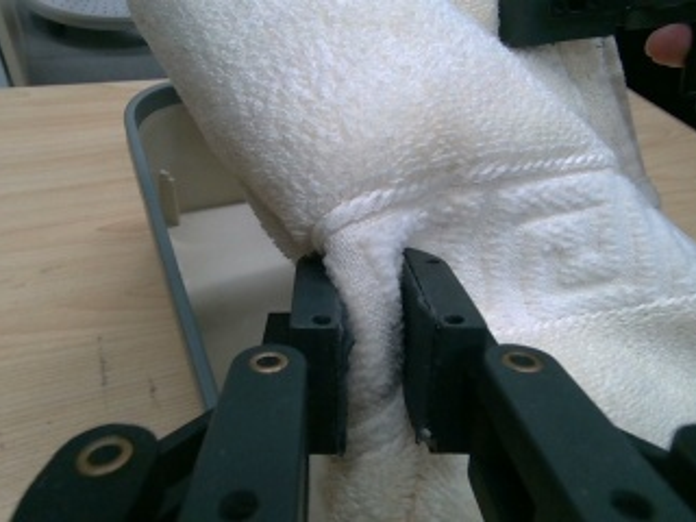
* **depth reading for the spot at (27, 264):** 10.1 in
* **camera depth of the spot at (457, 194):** 4.5 in
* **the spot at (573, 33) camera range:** 6.7 in
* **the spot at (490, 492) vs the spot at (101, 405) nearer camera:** the spot at (490, 492)
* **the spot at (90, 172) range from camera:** 12.5 in
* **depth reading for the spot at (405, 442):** 3.6 in
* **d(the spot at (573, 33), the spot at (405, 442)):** 6.1 in
